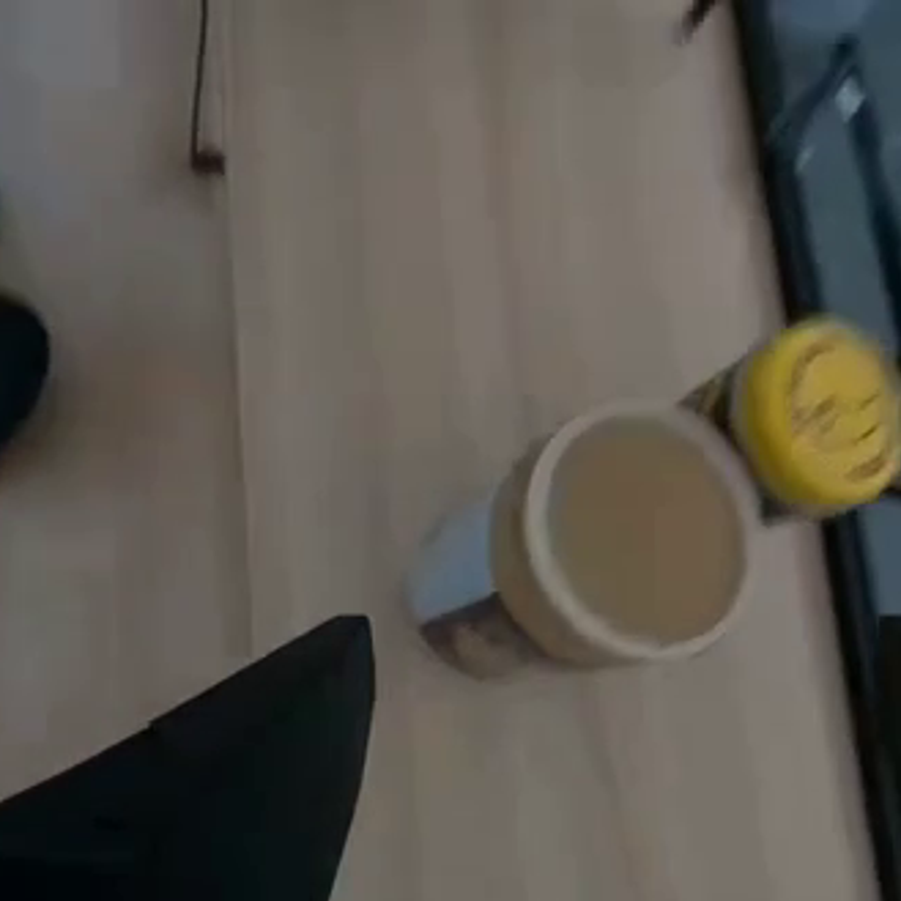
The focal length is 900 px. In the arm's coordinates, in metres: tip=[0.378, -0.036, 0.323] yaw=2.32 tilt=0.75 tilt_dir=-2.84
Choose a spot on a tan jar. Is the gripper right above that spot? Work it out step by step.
Tan jar: at (612, 538)
Where the gripper would land: (282, 740)
Gap right in the picture ≈ 0.037 m
Gap up in the picture ≈ 0.037 m
Picture right, in the arm's axes = (cos(yaw), sin(yaw)) = (cos(2.32), sin(2.32)) = (-0.681, 0.732)
Picture up, in the arm's axes = (-sin(yaw), cos(yaw)) = (-0.732, -0.681)
Move = gap right × picture right + gap up × picture up = 0.037 × (-0.681, 0.732) + 0.037 × (-0.732, -0.681) = (-0.052, 0.002) m
Goal = tip + move = (0.378, -0.036) + (-0.052, 0.002) = (0.326, -0.034) m
Distance to move = √((-0.052)² + 0.002²) = 0.052 m
Lined up (within 0.02 m)? 0.052 ≥ 0.02, so no
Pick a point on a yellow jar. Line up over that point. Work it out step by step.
Yellow jar: at (822, 420)
Where the gripper would land: (282, 740)
Gap right in the picture ≈ 0.098 m
Gap up in the picture ≈ 0.074 m
Picture right, in the arm's axes = (cos(yaw), sin(yaw)) = (cos(2.32), sin(2.32)) = (-0.681, 0.732)
Picture up, in the arm's axes = (-sin(yaw), cos(yaw)) = (-0.732, -0.681)
Move = gap right × picture right + gap up × picture up = 0.098 × (-0.681, 0.732) + 0.074 × (-0.732, -0.681) = (-0.121, 0.021) m
Goal = tip + move = (0.378, -0.036) + (-0.121, 0.021) = (0.257, -0.015) m
Distance to move = √((-0.121)² + 0.021²) = 0.123 m
Already lined up (within 0.02 m)? 0.123 ≥ 0.02, so no
